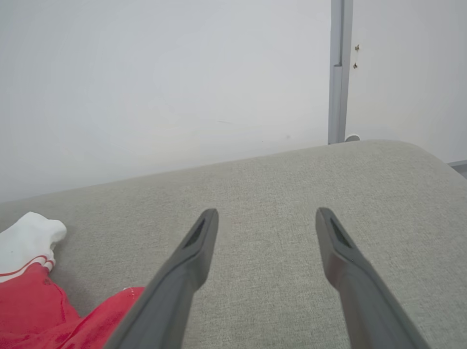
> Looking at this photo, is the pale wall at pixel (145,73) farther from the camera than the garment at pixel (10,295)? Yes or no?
Yes.
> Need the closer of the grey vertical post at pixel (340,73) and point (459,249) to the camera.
Point (459,249).
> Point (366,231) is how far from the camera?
25.3 centimeters.
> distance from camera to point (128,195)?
40.6 centimeters.
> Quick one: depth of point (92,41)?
46.9 centimeters.
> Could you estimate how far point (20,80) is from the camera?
50.3 centimeters.
